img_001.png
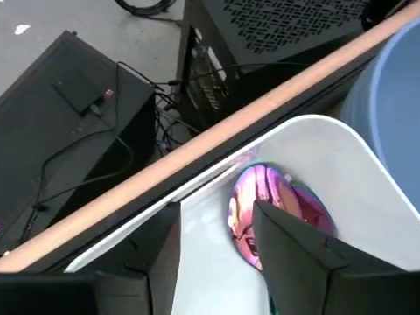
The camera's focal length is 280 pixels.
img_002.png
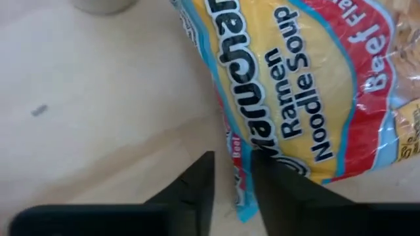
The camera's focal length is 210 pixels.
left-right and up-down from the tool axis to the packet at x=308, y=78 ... 1.1 inches right, 1.7 inches up
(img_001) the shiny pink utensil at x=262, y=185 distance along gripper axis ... 1.7 inches
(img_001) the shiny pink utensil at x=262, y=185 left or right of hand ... Right
